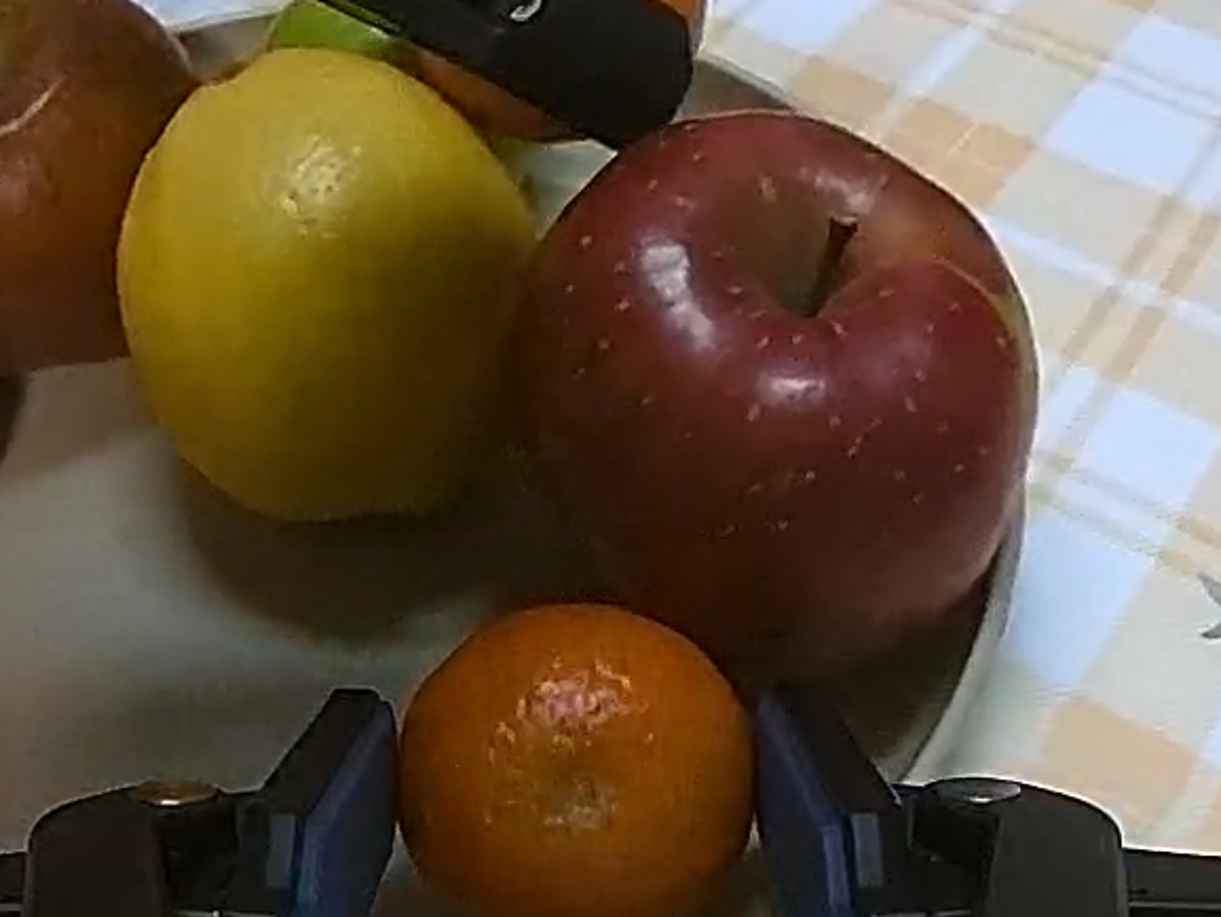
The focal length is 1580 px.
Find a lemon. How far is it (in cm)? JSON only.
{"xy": [326, 241], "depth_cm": 18.8}
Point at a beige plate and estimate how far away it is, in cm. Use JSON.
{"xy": [115, 624], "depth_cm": 21.0}
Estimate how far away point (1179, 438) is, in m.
0.226
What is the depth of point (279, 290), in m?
0.187
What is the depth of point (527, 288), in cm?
18.8
